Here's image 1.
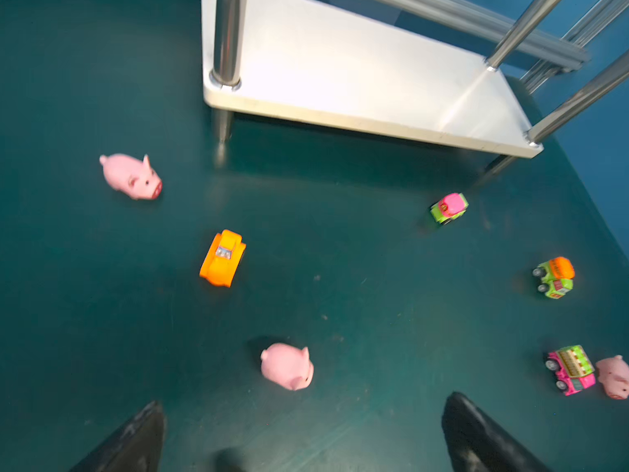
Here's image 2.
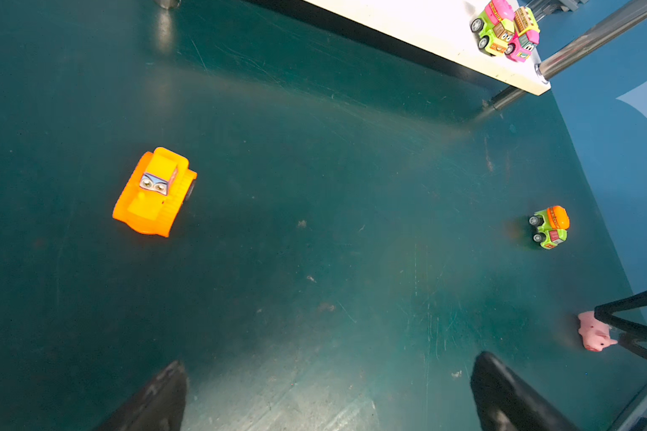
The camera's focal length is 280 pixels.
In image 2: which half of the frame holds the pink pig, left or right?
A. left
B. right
B

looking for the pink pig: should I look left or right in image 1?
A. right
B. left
B

